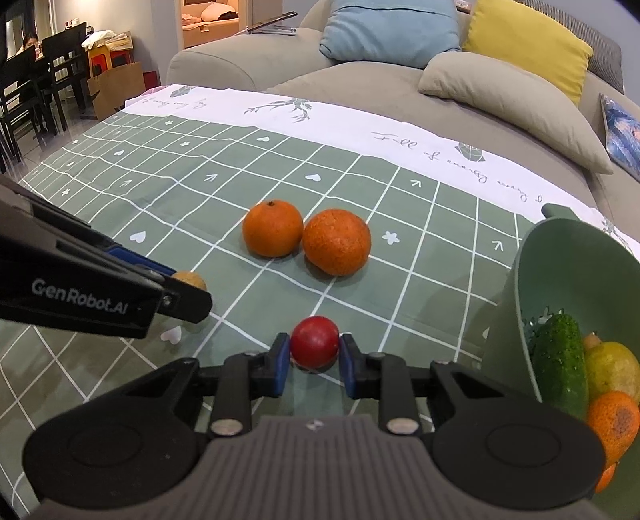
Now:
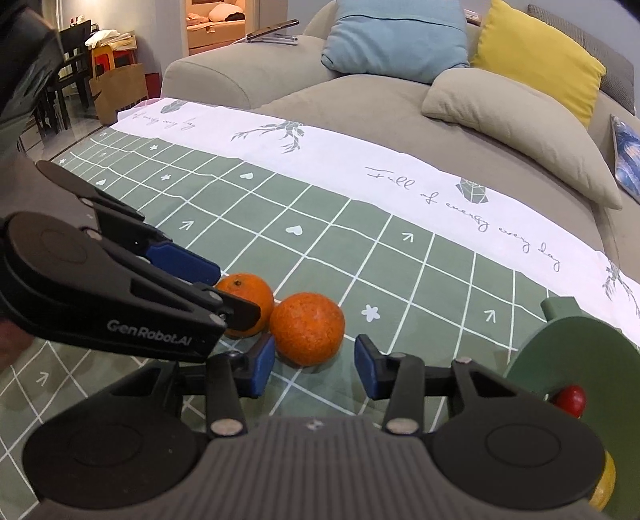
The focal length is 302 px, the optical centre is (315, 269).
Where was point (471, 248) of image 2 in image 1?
[474, 194]
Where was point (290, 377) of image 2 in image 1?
[323, 289]
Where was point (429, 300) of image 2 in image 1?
[442, 230]
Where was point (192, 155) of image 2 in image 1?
[207, 126]
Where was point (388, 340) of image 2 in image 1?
[409, 261]
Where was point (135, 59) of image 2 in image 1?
[131, 58]
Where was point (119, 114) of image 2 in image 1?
[127, 101]
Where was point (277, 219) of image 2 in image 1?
[296, 169]
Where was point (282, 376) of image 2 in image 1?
[315, 289]
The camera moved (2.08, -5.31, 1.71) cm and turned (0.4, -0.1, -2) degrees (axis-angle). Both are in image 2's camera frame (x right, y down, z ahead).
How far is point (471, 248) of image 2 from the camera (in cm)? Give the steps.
In image 1: (474, 194)
Lens distortion: too large to triangulate
Depth by eye ≈ 27.2 cm
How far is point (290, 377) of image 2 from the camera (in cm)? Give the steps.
In image 1: (323, 289)
Lens distortion: small
Without the rotation = (323, 289) rotated by (-0.4, 0.1, 2) degrees = (323, 291)
Parallax in y = 291 - 377 = -86 px
Pixels from centre = 291 - 269 = 22 px
Depth = (focal length · move down - pixels from centre · move ahead) / parallax = (302 · (-5.31) - 22 · 1.71) / (-86) = (-1603.62 - 37.62) / (-86) = -1641.24 / (-86) = 19.1 cm
